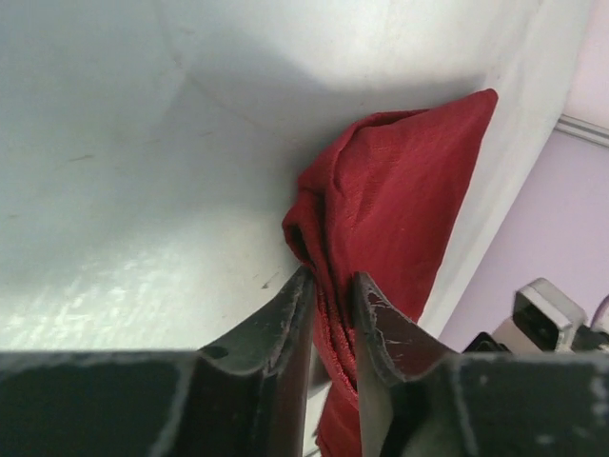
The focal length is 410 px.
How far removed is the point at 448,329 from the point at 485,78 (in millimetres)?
701

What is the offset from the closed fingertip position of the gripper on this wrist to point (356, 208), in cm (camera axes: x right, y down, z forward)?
(1.3, -2.7, 4.0)

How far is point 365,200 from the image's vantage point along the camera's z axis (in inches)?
7.76

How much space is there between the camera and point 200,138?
0.121m

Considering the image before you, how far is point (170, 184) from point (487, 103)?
23.9 cm

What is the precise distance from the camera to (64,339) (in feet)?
0.384

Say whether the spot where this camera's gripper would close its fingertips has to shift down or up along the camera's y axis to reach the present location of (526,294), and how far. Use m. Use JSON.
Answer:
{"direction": "down", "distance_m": 0.027}

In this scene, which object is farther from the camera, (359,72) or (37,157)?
(359,72)

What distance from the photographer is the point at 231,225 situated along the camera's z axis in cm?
15.0

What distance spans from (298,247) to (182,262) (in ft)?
0.152

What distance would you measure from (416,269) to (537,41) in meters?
0.256

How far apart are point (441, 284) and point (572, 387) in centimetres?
55.7

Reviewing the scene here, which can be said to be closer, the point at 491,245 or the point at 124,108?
the point at 124,108

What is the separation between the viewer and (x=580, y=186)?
81.0 cm

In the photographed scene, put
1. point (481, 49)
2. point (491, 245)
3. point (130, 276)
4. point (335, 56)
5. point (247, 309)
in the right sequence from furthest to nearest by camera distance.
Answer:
point (491, 245) > point (481, 49) > point (247, 309) > point (335, 56) > point (130, 276)

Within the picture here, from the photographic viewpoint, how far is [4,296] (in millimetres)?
99

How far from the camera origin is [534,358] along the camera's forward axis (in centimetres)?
3.2

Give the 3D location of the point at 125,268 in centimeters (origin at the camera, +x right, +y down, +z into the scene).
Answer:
(-5.1, 1.1, 12.2)

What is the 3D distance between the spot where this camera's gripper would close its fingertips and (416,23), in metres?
0.126

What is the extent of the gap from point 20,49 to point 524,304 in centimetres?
29.5

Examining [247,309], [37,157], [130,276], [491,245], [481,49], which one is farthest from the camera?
[491,245]

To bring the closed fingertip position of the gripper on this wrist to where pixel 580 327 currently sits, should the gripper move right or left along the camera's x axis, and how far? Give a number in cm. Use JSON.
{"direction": "right", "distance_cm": 17.1}

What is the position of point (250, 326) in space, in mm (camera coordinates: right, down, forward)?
(-12, 22, 93)

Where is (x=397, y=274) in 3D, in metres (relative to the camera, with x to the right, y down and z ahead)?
(0.070, 0.035, 0.302)

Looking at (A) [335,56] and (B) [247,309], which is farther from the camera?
(B) [247,309]

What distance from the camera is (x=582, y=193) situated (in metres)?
0.805

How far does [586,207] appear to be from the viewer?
2.618ft
